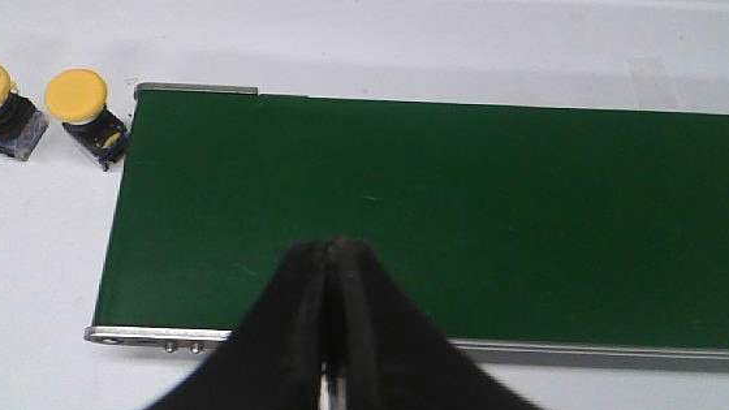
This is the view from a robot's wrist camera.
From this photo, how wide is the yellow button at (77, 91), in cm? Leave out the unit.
3.6
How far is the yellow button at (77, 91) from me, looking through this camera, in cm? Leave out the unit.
40.0
